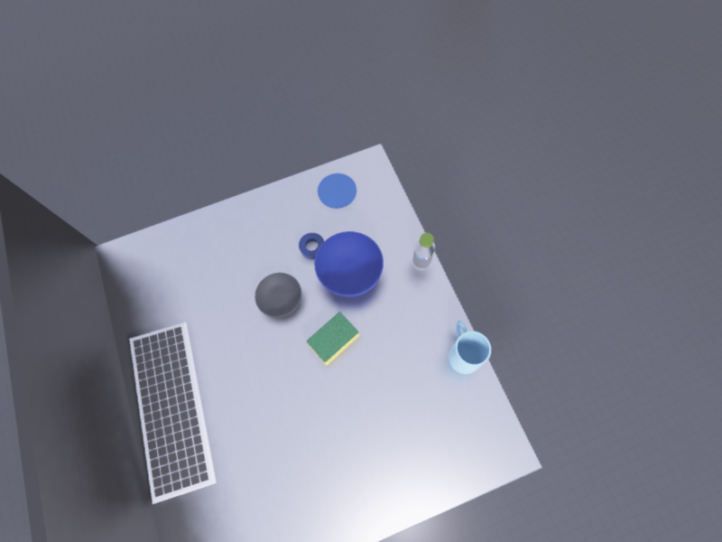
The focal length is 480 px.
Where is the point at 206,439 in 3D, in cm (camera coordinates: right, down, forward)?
(-32.8, 35.7, 102.0)

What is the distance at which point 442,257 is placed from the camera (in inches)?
82.41

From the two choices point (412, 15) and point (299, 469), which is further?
point (412, 15)

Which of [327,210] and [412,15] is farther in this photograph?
[412,15]

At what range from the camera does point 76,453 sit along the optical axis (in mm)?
811

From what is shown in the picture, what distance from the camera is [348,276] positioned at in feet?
3.765

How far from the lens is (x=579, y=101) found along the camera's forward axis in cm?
236.0

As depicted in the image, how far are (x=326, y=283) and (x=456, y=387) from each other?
1.227 feet

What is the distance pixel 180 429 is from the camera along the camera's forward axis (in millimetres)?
1024

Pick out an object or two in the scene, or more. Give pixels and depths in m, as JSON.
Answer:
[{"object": "bottle", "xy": [423, 252], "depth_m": 1.057}, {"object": "coaster", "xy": [337, 191], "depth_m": 1.231}, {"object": "mug", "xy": [468, 350], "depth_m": 1.076}]

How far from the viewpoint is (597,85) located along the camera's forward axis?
2.390 meters

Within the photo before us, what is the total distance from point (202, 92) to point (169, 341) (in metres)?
1.776

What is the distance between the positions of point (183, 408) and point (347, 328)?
39.4 centimetres

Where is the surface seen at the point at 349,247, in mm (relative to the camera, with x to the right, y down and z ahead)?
(-27, -58, 1160)

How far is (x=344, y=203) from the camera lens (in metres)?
1.218

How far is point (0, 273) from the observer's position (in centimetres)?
81.8

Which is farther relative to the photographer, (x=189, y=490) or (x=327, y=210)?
(x=327, y=210)

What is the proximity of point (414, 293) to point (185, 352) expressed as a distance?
1.774 feet
